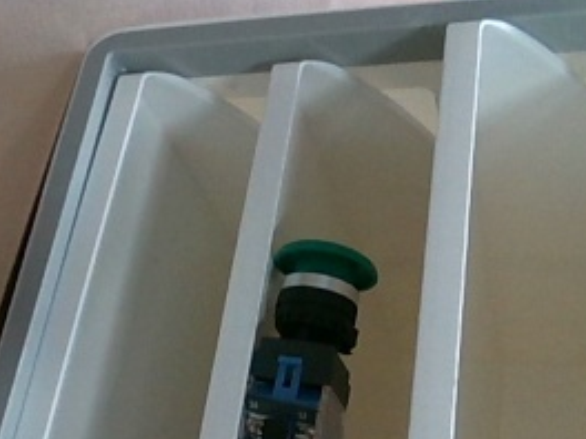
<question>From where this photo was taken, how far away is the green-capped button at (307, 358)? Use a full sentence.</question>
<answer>From the lens, the green-capped button at (307, 358) is about 28 centimeters away.</answer>
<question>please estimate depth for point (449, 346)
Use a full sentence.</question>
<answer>In camera coordinates, point (449, 346) has a depth of 25 centimeters.</answer>
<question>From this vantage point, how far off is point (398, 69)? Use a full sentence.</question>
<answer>The range from the camera to point (398, 69) is 32 centimeters.</answer>
